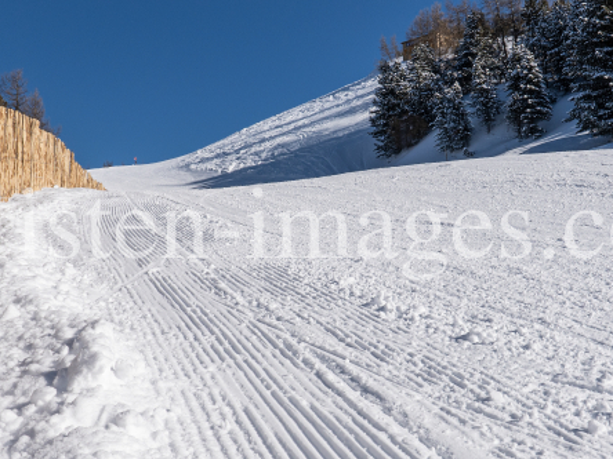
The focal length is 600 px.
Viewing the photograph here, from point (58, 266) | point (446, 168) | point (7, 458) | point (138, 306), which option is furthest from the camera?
point (446, 168)

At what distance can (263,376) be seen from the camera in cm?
350

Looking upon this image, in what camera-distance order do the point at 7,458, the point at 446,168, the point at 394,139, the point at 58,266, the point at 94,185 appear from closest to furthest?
1. the point at 7,458
2. the point at 58,266
3. the point at 446,168
4. the point at 94,185
5. the point at 394,139

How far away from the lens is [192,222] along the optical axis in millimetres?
9341

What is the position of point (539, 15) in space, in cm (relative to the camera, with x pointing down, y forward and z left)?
(-1714, 4758, -1874)

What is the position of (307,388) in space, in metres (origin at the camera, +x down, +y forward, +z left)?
(0.88, 3.31, -0.01)

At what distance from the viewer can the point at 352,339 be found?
3979 mm

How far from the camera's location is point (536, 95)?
35.2 meters

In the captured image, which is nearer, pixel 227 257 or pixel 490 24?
pixel 227 257

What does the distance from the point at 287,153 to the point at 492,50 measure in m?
18.4

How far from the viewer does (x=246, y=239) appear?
7.80 metres

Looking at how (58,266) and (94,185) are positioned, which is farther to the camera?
(94,185)

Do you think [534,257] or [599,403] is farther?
[534,257]

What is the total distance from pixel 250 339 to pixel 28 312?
162 centimetres

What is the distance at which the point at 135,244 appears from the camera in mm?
7659

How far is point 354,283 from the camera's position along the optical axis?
5.34 meters

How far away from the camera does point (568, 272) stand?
5104 millimetres

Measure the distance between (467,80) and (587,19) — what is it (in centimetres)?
1457

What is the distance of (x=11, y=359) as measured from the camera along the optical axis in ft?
11.9

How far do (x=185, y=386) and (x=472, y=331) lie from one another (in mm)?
1872

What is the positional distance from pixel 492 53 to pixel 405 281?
4615 centimetres

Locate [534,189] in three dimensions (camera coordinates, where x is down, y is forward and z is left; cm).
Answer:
(-66, 984, -382)

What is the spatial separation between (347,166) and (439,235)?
40.7m
